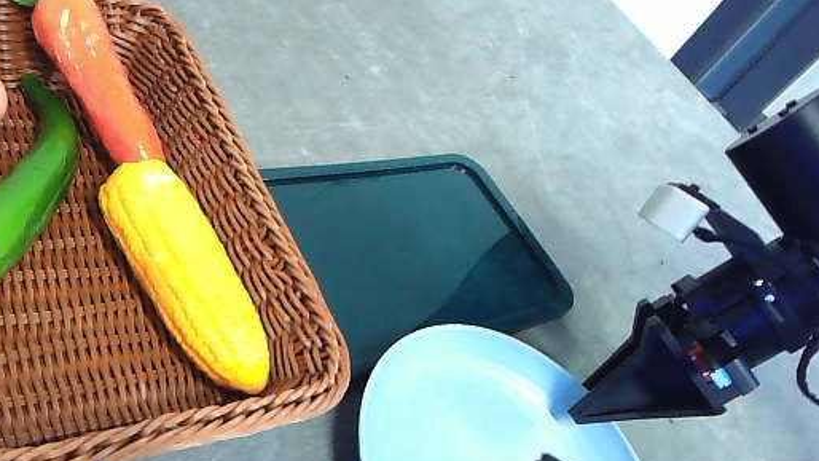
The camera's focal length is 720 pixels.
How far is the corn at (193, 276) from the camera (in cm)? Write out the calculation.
True size ≈ 4.2 cm
Opposite edges: (153, 299), (228, 257)
Size in pixels = √((228 - 153)² + (299 - 257)²) = 86 px
Depth = focal length · true size / size in pixels = 720 · 4.2 / 86 = 35.2 cm
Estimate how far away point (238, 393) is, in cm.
36.6
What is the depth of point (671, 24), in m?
1.339
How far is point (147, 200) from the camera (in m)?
0.359
